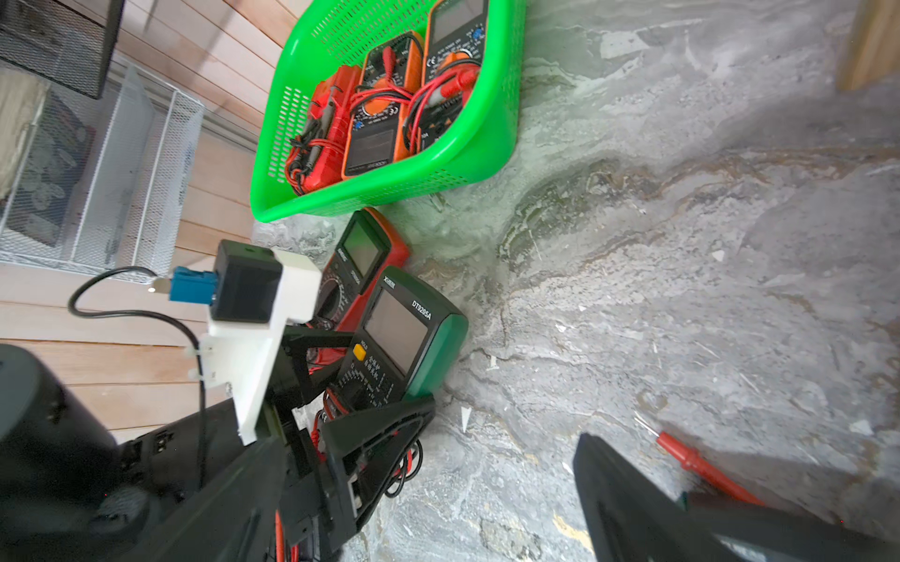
Straight-line range from the fingertips to the dark green multimeter at (x=410, y=334): 12cm.
The gap between the jaw tips and the red-framed multimeter at (x=370, y=248) is about 26cm.
